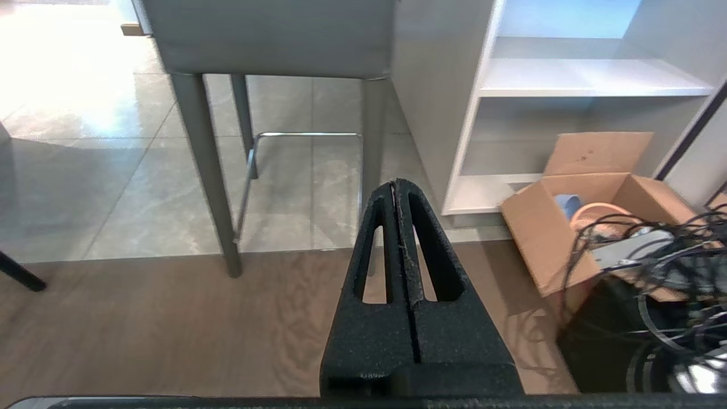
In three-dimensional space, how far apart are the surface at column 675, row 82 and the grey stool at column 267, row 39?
37.1 inches.
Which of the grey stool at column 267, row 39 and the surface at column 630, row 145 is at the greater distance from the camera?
The surface at column 630, row 145.
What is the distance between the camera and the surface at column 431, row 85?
43.0 inches.
